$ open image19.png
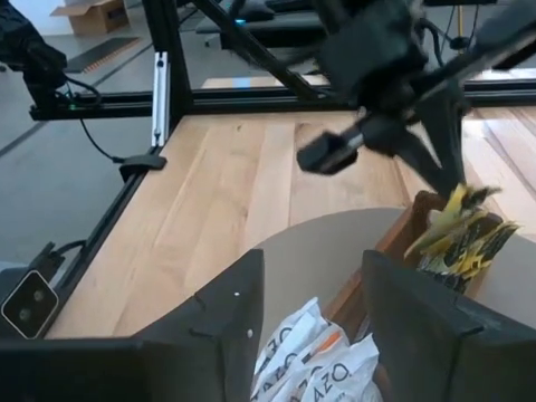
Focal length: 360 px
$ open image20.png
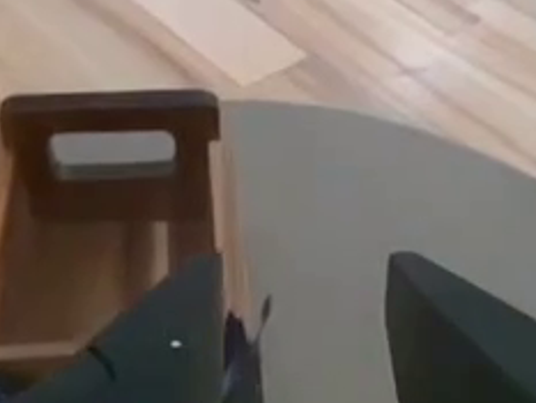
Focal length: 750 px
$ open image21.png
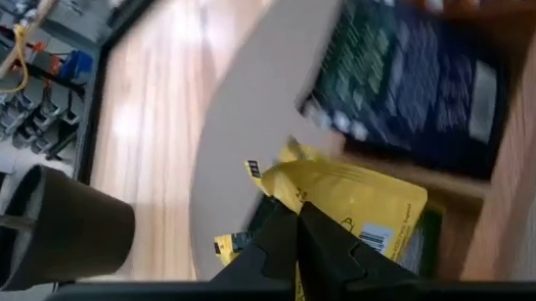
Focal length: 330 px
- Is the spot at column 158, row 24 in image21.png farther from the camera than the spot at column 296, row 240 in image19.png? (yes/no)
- yes
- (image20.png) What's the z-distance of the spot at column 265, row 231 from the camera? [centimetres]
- 28.6cm
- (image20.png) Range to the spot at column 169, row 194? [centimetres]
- 26.2cm
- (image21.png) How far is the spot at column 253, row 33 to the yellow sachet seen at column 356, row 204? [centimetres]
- 26.2cm
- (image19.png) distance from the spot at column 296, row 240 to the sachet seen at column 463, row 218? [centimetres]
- 16.6cm
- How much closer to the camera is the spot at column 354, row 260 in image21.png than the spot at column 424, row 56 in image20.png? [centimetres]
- 30.3cm
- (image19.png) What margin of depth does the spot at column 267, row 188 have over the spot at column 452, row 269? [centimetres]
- 21.1cm
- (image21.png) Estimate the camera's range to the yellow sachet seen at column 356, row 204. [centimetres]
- 11.3cm
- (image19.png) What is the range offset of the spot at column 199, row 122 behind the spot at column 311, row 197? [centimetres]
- 18.9cm
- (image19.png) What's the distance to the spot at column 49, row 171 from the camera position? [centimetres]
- 221.5cm
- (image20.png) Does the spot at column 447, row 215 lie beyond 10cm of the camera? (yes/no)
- yes
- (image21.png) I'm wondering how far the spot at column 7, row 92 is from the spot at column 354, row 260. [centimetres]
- 306.1cm
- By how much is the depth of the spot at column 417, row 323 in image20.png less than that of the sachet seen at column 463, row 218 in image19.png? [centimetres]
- 14.8cm
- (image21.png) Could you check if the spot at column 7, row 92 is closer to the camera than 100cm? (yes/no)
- no
